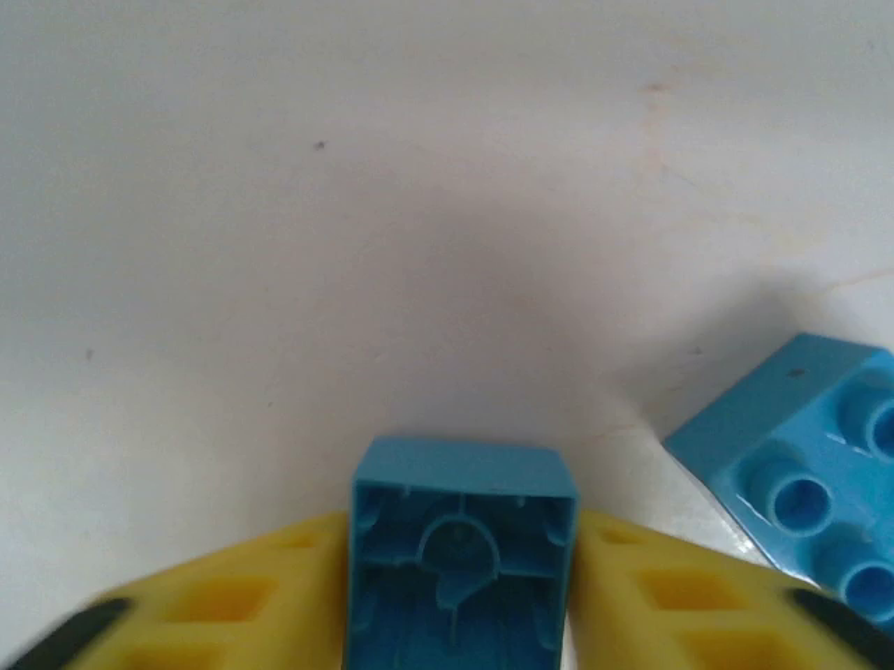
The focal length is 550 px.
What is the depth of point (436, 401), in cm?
9.8
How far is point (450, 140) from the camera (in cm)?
9.3
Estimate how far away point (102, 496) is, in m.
0.103
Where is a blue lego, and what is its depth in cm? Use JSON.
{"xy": [464, 526], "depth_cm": 8.2}
